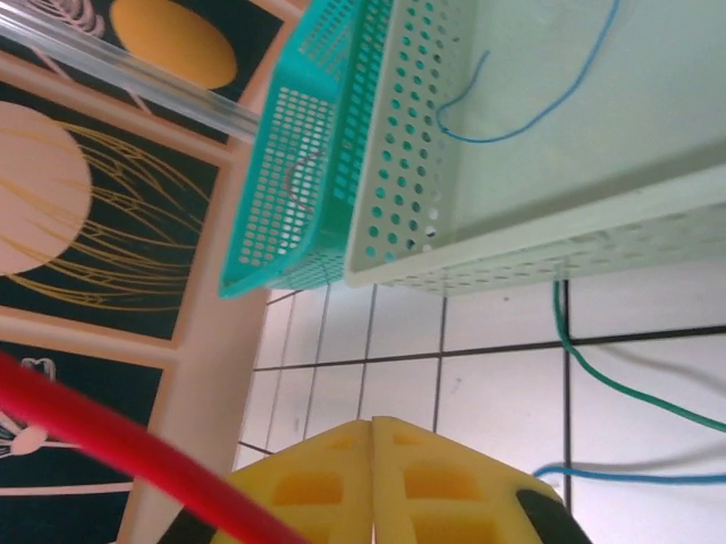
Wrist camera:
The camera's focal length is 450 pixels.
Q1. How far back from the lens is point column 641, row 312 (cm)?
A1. The camera is 20.7cm from point column 641, row 312.

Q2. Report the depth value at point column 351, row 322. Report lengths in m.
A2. Point column 351, row 322 sits about 0.442m away.

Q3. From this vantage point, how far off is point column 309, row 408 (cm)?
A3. Approximately 46.7cm.

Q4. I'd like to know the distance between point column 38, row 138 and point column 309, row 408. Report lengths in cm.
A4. I get 56.0cm.

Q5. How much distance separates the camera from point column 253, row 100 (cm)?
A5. 75.7cm, roughly.

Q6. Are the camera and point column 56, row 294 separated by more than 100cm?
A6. Nope.

